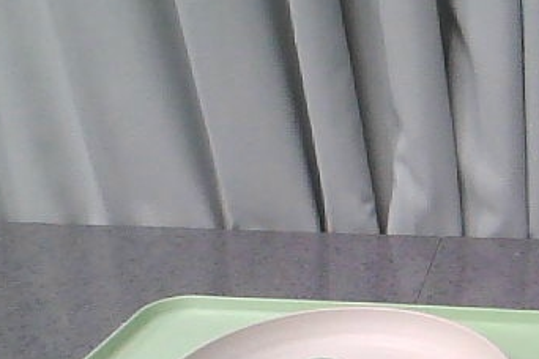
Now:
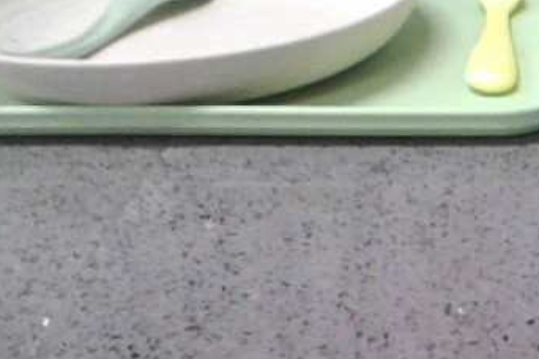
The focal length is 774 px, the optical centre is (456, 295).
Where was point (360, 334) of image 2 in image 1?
out of view
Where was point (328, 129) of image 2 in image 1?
out of view
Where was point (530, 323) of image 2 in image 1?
out of view
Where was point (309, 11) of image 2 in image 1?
out of view
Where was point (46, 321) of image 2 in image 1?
out of view
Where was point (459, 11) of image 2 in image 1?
out of view
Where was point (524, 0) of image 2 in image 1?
out of view
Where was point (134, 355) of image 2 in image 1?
out of view
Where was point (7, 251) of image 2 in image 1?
out of view
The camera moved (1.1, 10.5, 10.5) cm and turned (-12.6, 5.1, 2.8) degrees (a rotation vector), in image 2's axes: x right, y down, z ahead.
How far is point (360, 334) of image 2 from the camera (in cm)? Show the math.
Match in image 1: out of view, so can't triangulate
Depth ≈ 21.5 cm
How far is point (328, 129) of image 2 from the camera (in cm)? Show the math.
Match in image 1: out of view, so can't triangulate
Depth ≈ 30.5 cm
